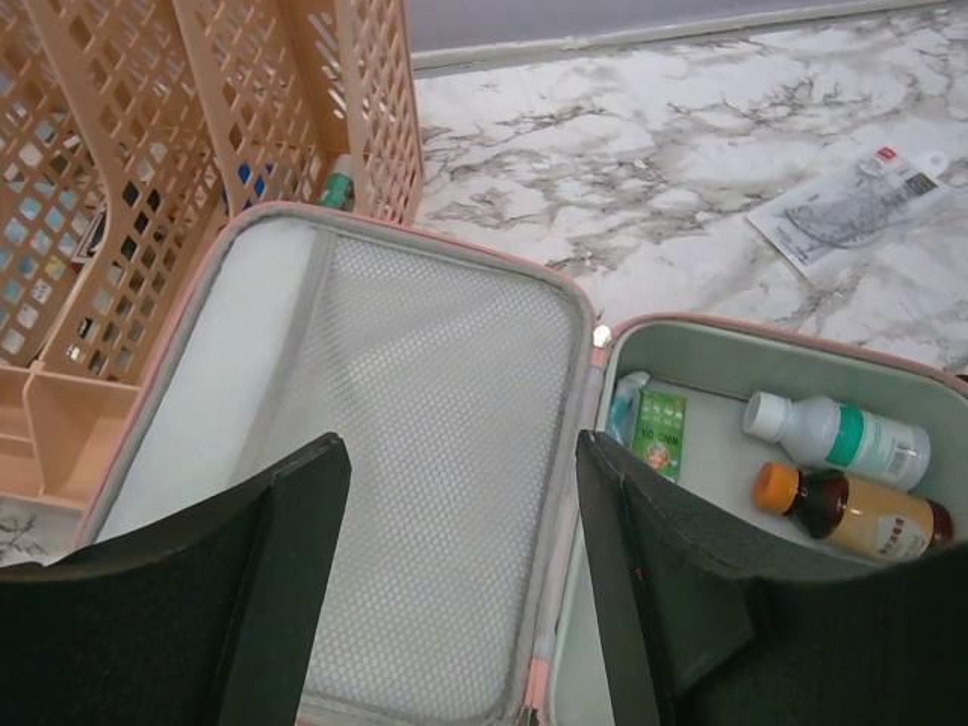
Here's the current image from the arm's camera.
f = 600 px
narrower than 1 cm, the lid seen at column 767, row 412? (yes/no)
no
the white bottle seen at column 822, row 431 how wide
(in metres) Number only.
0.039
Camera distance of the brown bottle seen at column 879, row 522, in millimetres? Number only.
334
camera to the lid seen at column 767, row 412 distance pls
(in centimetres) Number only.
36.9
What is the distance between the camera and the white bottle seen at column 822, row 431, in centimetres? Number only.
35.8
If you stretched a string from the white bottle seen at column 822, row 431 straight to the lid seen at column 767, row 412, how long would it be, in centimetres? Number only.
3.2
